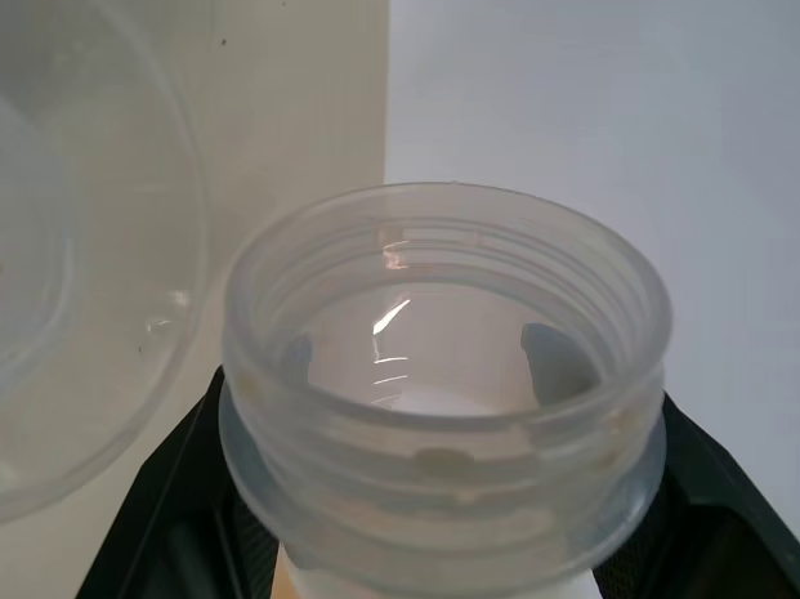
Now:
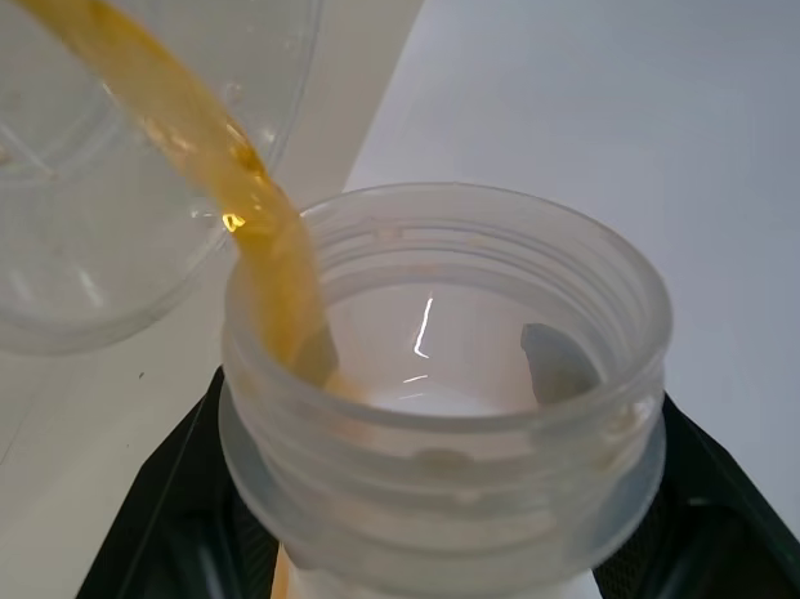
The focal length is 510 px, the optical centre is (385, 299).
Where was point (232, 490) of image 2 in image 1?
on the gripper
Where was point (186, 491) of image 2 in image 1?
on the gripper
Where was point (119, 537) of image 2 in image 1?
on the gripper
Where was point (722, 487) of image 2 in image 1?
on the gripper
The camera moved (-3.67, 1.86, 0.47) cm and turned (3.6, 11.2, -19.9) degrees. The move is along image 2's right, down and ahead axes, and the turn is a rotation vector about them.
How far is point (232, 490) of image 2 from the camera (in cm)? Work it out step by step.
In image 1: it moves with the camera, so can't triangulate
Estimated depth ≈ 6.5 cm
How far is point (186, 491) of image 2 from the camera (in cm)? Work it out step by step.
In image 1: it moves with the camera, so can't triangulate
Estimated depth ≈ 6.3 cm
